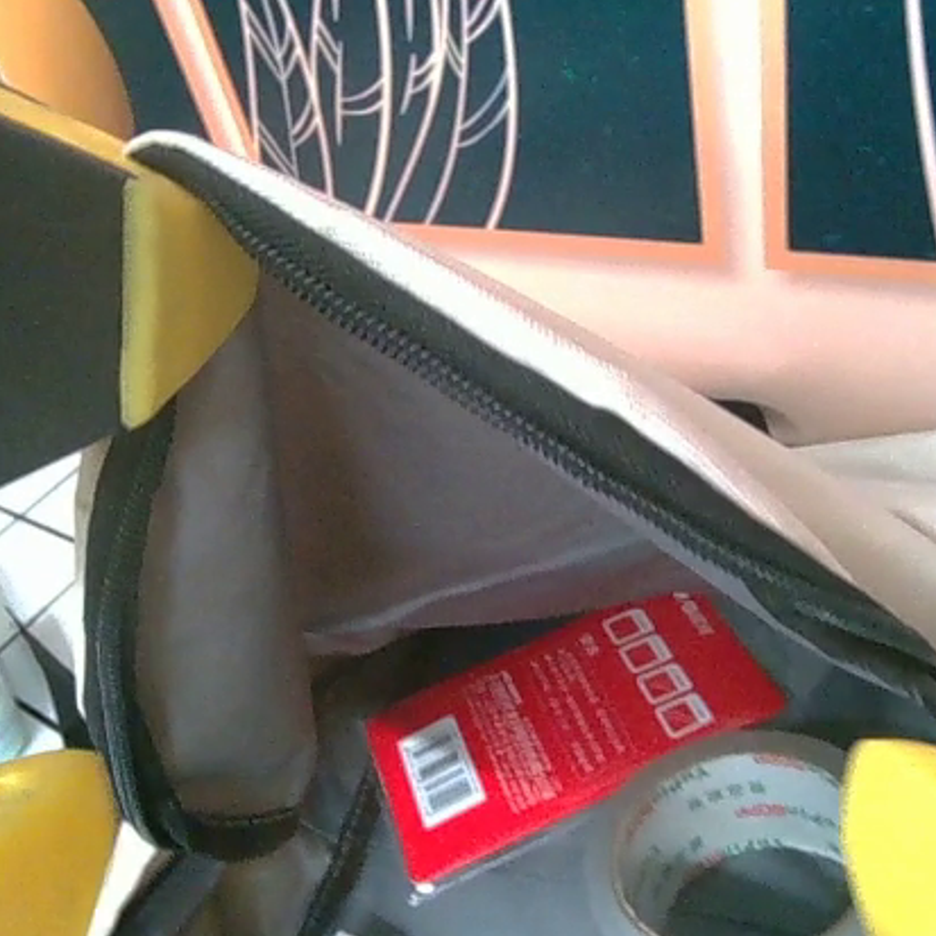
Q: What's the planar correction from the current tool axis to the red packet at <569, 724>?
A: right 44 mm, down 188 mm
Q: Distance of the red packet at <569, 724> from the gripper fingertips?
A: 289 mm
